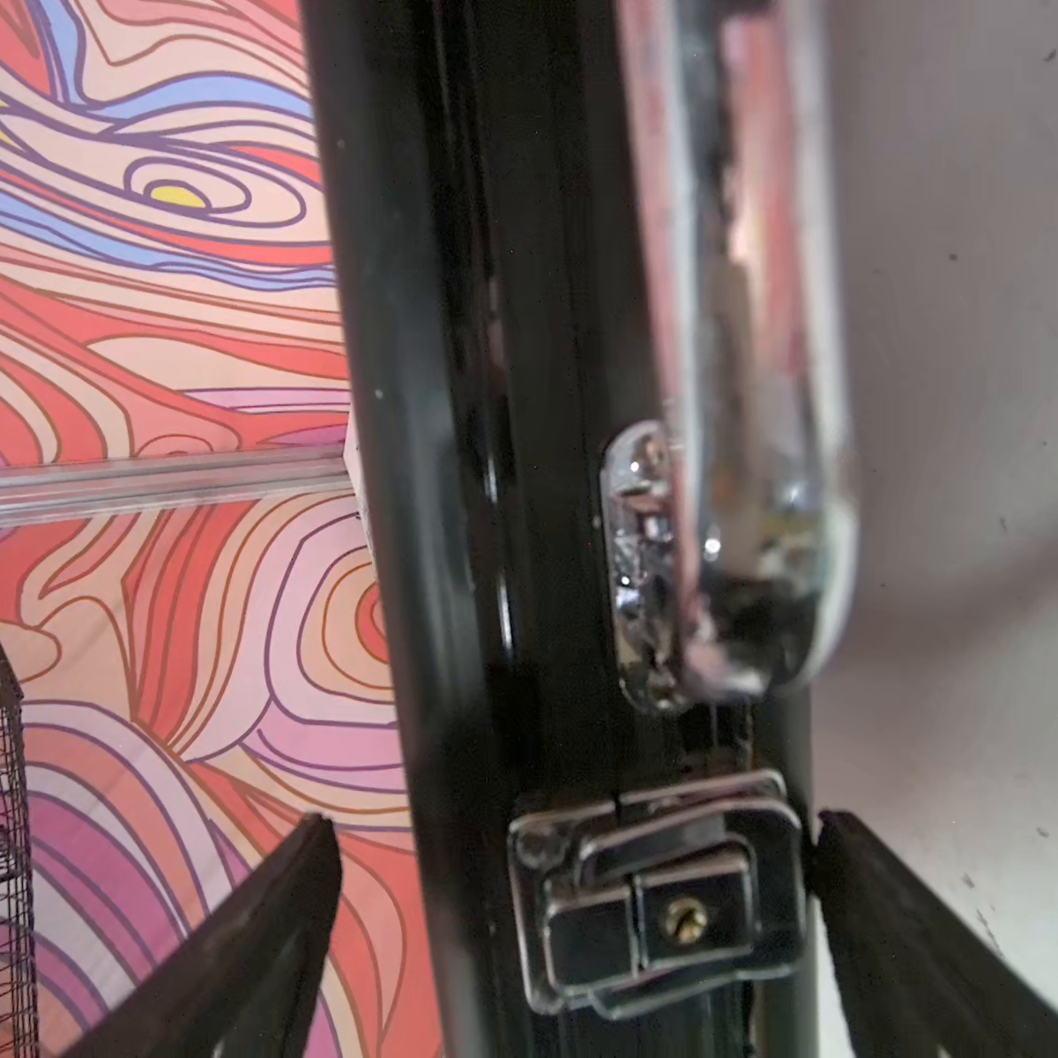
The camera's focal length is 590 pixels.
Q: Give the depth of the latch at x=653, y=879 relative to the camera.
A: The depth is 8.1 centimeters.
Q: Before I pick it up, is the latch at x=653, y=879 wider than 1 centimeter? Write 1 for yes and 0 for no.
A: 1
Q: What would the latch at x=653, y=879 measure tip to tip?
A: It's 4.1 centimeters long.
